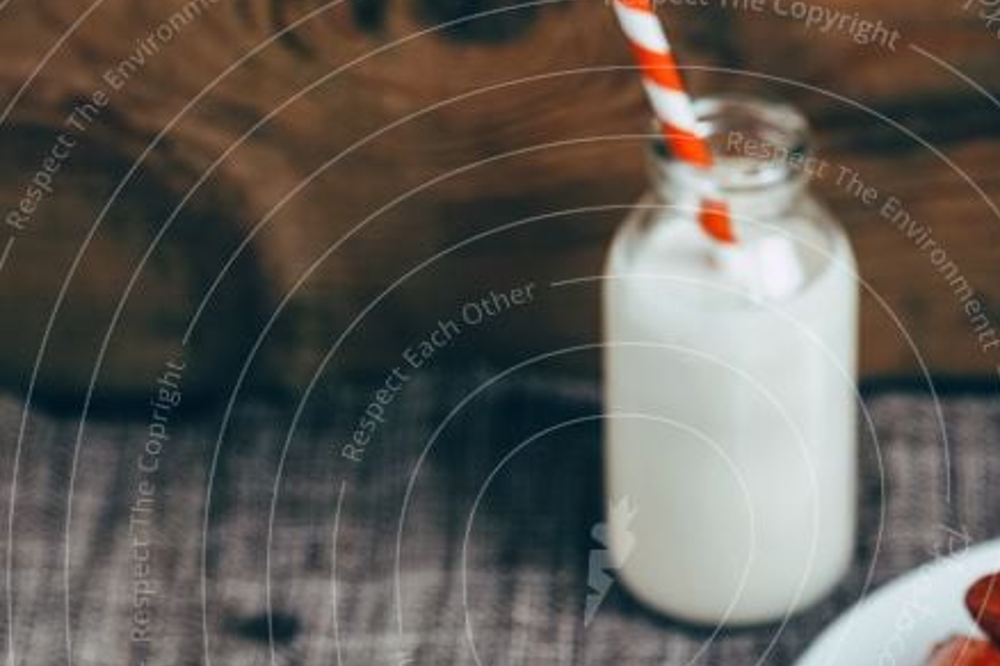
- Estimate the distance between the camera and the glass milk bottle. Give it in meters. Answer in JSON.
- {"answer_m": 0.913}
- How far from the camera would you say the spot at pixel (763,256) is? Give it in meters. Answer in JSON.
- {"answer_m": 0.913}
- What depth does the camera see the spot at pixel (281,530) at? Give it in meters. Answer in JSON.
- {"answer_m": 0.976}
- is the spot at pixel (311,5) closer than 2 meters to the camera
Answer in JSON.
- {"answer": true}
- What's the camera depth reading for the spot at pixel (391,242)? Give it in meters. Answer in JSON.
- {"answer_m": 1.016}
